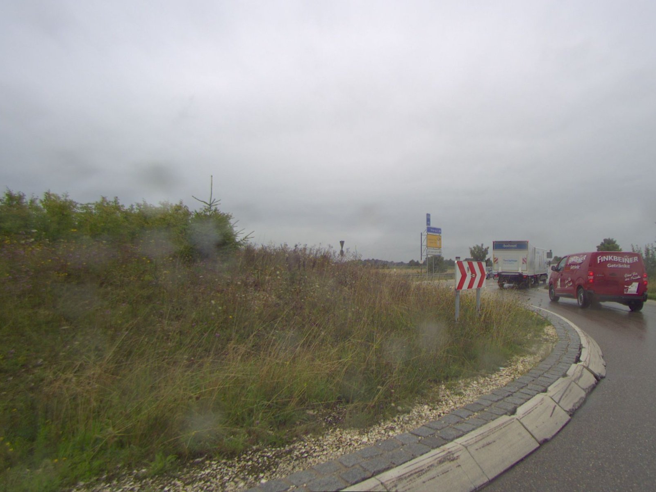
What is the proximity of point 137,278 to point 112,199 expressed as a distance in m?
6.48

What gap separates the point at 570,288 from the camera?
14.0 metres

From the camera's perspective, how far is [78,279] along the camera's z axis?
6402mm

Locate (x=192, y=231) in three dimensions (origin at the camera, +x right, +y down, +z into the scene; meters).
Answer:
(-2.59, -0.27, 8.02)

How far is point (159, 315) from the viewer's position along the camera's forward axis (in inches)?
221

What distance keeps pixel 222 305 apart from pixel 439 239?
28.2 m

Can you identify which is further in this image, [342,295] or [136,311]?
[342,295]

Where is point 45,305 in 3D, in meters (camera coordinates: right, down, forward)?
(-3.52, 0.71, 5.31)

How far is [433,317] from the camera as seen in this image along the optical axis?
24.4 ft

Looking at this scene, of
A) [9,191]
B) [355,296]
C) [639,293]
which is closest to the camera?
[355,296]

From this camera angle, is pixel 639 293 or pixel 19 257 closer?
pixel 19 257

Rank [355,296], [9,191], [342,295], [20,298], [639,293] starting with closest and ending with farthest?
[20,298]
[342,295]
[355,296]
[9,191]
[639,293]

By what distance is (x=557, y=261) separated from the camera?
15941 millimetres

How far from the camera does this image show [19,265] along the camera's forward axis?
6188 mm

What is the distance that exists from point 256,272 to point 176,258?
1.53 metres

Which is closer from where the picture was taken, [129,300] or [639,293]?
[129,300]

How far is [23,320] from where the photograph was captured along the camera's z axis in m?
5.04

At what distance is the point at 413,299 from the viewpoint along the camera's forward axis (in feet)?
25.0

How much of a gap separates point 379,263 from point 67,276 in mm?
8238

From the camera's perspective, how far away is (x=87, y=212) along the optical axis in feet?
33.6

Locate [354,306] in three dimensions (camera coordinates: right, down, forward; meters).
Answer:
(0.46, 0.99, 6.82)

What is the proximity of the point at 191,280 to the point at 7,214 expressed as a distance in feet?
21.7

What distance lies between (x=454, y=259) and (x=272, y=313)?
3313 mm
